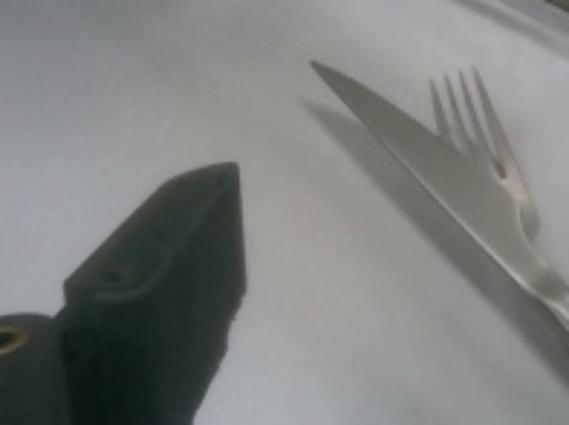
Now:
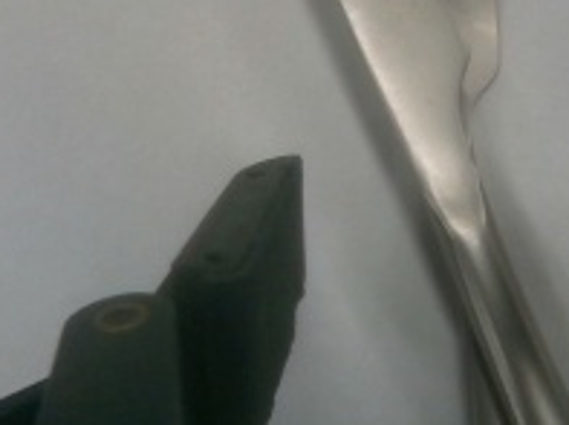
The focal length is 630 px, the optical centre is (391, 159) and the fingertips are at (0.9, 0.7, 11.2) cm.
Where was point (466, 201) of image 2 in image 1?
[552, 287]
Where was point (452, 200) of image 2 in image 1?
[541, 288]
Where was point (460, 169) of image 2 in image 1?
[540, 268]
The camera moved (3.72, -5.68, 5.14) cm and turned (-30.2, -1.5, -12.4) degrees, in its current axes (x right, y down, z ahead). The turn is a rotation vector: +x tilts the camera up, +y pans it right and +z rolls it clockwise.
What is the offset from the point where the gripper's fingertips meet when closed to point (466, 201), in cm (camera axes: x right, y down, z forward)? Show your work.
Same point in image 1: (552, 287)
Lens distortion: small
Corrected for the turn = (552, 287) rotated by (30.2, 1.5, 12.4) degrees = (578, -16)
Disparity in y = -16 - 201 = -217 px
Pixels from centre = -16 - 159 = -175 px
Depth = (focal length × move down - pixels from centre × move ahead) / disparity = (630 × (-5.68) - (-175) × 5.14) / (-217) = (-3578.4 - (-899.5)) / (-217) = -2678.9 / (-217) = 12.3 cm
Right of the camera = (x - centre x) × depth / focal length = (466 - 391) × 12.3 / 630 = 1.5 cm
Down from the camera = (y - centre y) × depth / focal length = (201 - 159) × 12.3 / 630 = 0.8 cm
Offset = (right, down, depth) - fingertips = (1.5, 0.8, 12.3) - (0.9, 0.7, 11.2) = (0.6, 0.1, 1.1) cm
Between the fingers? maybe
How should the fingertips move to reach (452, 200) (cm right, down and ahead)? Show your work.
Same point in image 1: (541, 288)
Lens distortion: small
Corrected for the turn = (541, 288) rotated by (30.2, 1.5, 12.4) degrees = (567, -18)
Disparity in y = -18 - 200 = -218 px
Pixels from centre = -18 - 159 = -177 px
Depth = (focal length × move down - pixels from centre × move ahead) / disparity = (630 × (-5.68) - (-177) × 5.14) / (-218) = (-3578.4 - (-909.78)) / (-218) = -2668.62 / (-218) = 12.2 cm
Right of the camera = (x - centre x) × depth / focal length = (452 - 391) × 12.2 / 630 = 1.2 cm
Down from the camera = (y - centre y) × depth / focal length = (200 - 159) × 12.2 / 630 = 0.8 cm
Offset = (right, down, depth) - fingertips = (1.2, 0.8, 12.2) - (0.9, 0.7, 11.2) = (0.3, 0.1, 1.0) cm
Between the fingers? maybe
